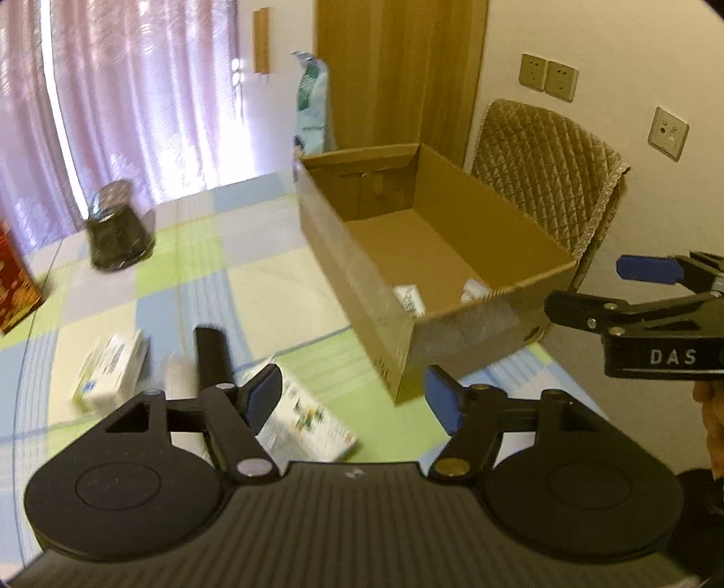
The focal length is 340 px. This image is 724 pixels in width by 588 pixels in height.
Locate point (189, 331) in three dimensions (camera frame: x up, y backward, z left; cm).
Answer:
(-5.3, -37.8, 20.3)

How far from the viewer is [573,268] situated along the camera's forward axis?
0.960 ft

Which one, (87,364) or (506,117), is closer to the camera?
(87,364)

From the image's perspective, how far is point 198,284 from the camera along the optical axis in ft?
1.440

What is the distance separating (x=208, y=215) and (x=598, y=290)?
89.9cm

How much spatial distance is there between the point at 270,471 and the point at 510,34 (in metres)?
0.998

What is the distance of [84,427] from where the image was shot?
26.3cm

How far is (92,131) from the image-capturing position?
0.965 metres

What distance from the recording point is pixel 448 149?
91.3 cm

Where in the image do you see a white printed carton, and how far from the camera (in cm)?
(308, 420), 28.0 cm

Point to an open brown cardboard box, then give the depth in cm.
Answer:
[362, 271], 30.4 cm

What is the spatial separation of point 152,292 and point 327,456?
1.114 feet

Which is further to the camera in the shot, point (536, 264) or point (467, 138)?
point (467, 138)

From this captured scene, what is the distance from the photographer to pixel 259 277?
0.455 meters

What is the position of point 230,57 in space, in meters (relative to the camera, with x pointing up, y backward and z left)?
(0.936, -1.063, 0.504)

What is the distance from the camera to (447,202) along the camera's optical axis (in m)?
0.495

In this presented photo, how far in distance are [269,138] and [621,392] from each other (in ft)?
4.379

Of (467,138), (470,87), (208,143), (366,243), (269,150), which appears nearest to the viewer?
(366,243)

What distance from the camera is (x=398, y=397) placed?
311mm
